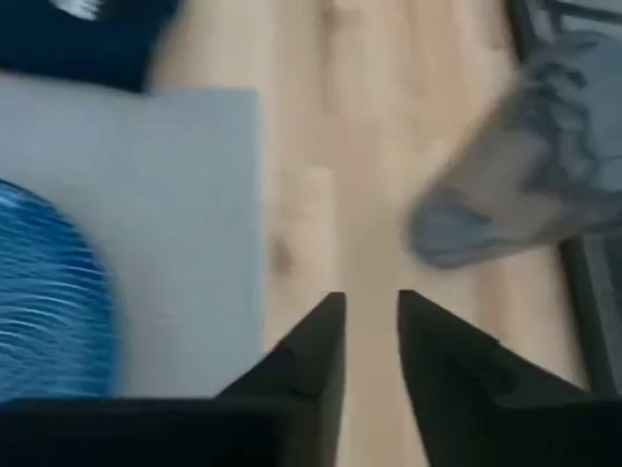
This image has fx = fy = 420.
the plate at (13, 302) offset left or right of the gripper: Left 19 centimeters.
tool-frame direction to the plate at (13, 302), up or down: Down.
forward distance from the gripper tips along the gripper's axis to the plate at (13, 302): 11 centimeters.
